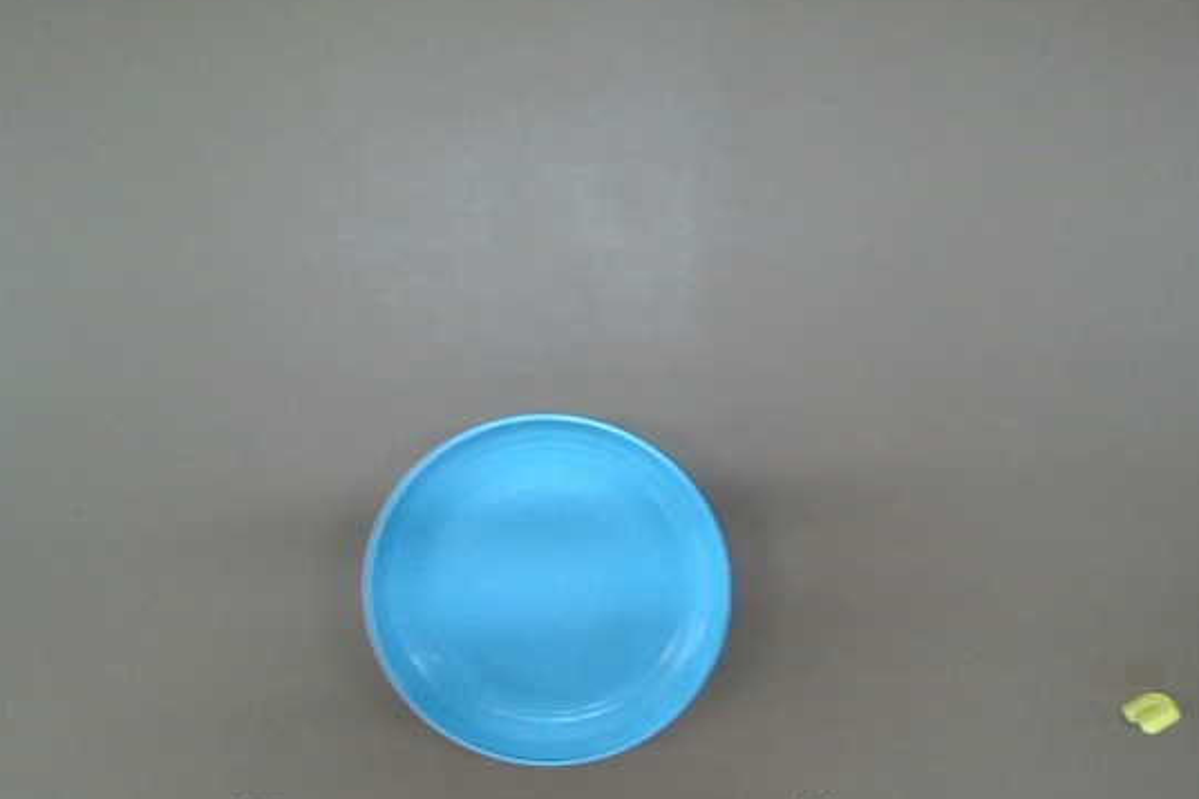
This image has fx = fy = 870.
Question: Teleop here, how wide is the blue plate so I can set the jaws? No need to be exact.
Answer: 20 cm

Question: Report the depth value at the blue plate. No need to be exact.
Answer: 49 cm

